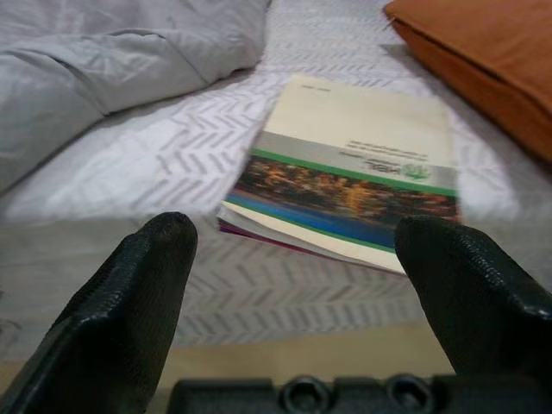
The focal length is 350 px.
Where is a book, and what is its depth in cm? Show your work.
Location: (348, 159)
Edges: (251, 150), (456, 194)
Size in pixels = sqrt((456 - 251)**2 + (194 - 150)**2) = 210 px
Real size ~ 19.8 cm
Distance = focal length * real size / size in pixels = 350 * 19.8 / 210 = 33.0 cm
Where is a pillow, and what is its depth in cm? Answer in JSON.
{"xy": [487, 47], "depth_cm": 38.3}
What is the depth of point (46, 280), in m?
0.325
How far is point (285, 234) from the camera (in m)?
0.276
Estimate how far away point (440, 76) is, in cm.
48.6
